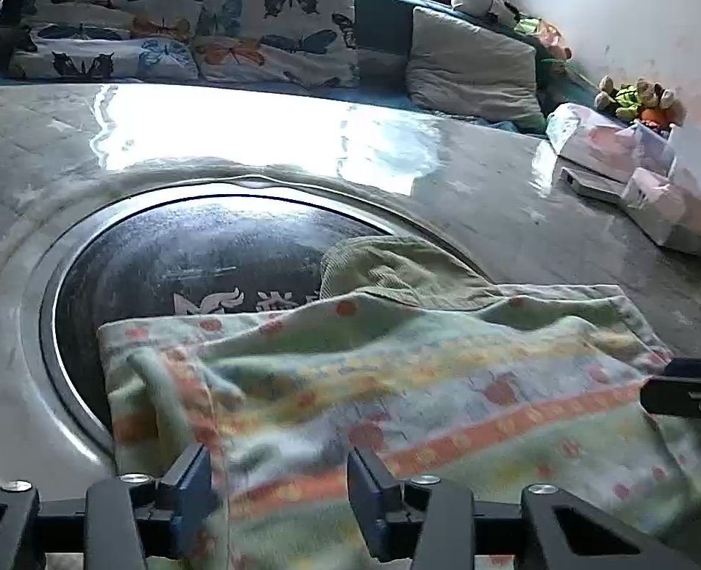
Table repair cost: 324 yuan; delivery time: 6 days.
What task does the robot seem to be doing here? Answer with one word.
Folding
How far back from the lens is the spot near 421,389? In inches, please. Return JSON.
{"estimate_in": 8.6}
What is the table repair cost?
The table repair cost is 324 yuan.
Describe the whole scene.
A green, white and orange patterned cloth is spread out on a shiny grey table, partly covering a round black panel set into the tabletop. Dark gripper jaws reach in from the bottom edge, and another dark part shows at the right edge. Behind the table are cushions, some with butterfly prints, along with plush toys and pink and white packages on the right.
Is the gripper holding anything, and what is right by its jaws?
Nothing clearly gripped; patterned cloth by the jaws
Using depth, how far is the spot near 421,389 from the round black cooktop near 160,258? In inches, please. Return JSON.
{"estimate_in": 6.1}
